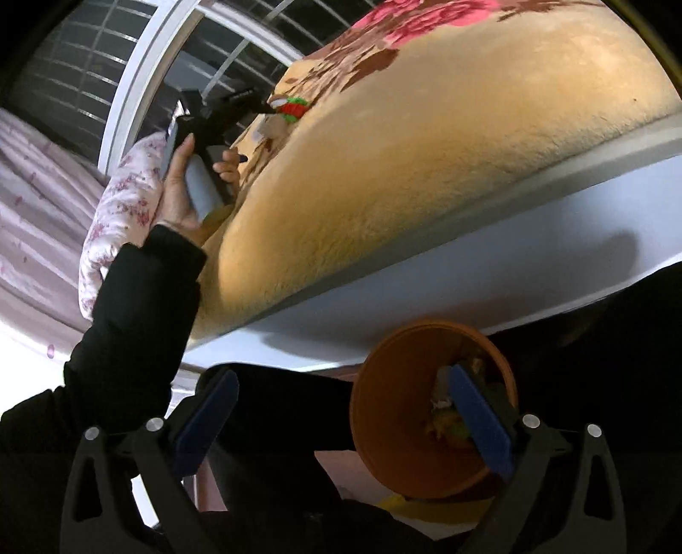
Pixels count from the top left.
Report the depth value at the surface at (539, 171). approx. 3.9 in
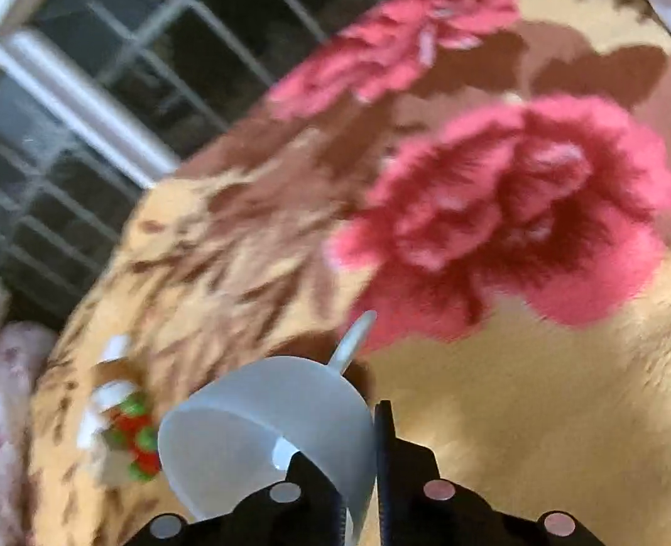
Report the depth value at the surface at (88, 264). approx. 29.1 in
